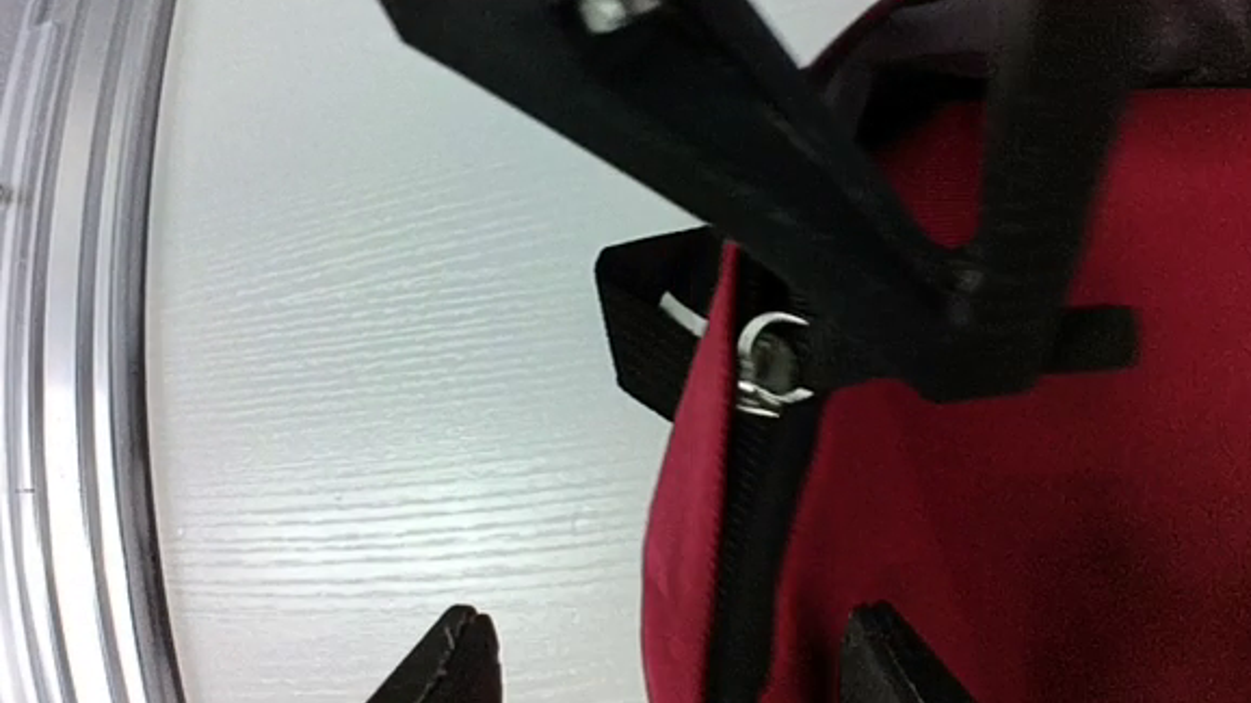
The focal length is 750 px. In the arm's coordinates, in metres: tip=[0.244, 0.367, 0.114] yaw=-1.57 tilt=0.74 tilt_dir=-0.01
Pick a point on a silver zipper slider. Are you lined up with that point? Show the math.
Silver zipper slider: pixel (767, 349)
Spot straight below the gripper: (683, 548)
Gap right in the picture ≈ 0.010 m
Gap up in the picture ≈ 0.040 m
Picture right, in the arm's axes = (cos(yaw), sin(yaw)) = (cos(-1.57), sin(-1.57)) = (0.001, -1.000)
Picture up, in the arm's axes = (-sin(yaw), cos(yaw)) = (1.000, 0.001)
Move = gap right * picture right + gap up * picture up = 0.010 * (0.001, -1.000) + 0.040 * (1.000, 0.001) = (0.040, -0.010) m
New position = tip + move = (0.244, 0.367) + (0.040, -0.010) = (0.284, 0.357) m
Length of the move = sqrt(0.040^2 + (-0.010)^2) = 0.041 m
Lined up (within 0.02 m)? 0.041 >= 0.02, so no
